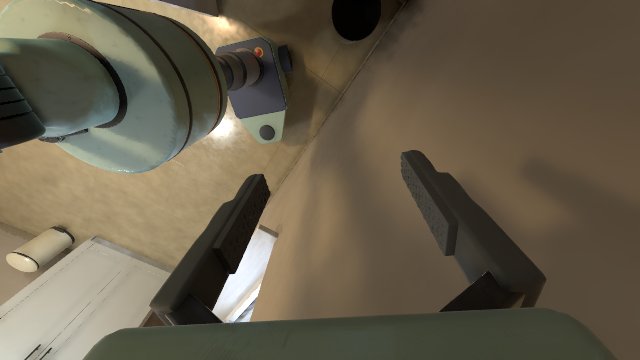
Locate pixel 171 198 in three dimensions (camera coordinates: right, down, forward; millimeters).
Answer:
(-1357, 169, 2049)

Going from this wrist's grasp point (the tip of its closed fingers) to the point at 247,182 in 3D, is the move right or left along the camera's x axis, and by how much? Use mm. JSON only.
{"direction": "left", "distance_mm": 48}

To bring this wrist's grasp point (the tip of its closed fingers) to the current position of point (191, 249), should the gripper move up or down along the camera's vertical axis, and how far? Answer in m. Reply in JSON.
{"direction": "down", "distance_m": 0.030}

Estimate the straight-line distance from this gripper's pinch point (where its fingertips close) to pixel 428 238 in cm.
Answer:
17.8

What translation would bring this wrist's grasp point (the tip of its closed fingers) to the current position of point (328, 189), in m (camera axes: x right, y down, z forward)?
(0.018, 0.032, 0.532)

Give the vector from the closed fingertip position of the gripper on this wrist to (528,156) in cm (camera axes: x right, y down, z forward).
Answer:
(18.2, -1.8, 6.8)

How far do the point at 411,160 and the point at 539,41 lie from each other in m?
0.300

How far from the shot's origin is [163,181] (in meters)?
1.959

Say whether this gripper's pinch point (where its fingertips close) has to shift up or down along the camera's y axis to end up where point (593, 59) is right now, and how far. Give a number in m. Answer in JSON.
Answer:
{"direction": "up", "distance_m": 0.103}

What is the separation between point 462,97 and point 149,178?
2347 mm

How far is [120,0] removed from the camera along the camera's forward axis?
1.324m

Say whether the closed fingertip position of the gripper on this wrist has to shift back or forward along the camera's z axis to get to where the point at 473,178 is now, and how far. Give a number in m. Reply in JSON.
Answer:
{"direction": "forward", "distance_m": 0.107}

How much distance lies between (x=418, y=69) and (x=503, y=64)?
280mm

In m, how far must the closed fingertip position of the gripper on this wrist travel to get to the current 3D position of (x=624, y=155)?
0.195

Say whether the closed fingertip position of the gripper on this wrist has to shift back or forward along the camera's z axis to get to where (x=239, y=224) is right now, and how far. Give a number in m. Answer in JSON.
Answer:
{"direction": "back", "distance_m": 0.033}

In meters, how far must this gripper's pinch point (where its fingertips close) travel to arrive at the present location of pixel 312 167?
0.932

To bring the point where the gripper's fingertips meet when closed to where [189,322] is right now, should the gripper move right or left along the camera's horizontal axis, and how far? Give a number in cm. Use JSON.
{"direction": "left", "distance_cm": 4.3}

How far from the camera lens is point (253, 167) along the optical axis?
1837 mm

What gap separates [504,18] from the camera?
1.144ft

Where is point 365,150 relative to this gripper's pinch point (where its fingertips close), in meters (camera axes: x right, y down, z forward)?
(0.109, -0.072, 0.436)
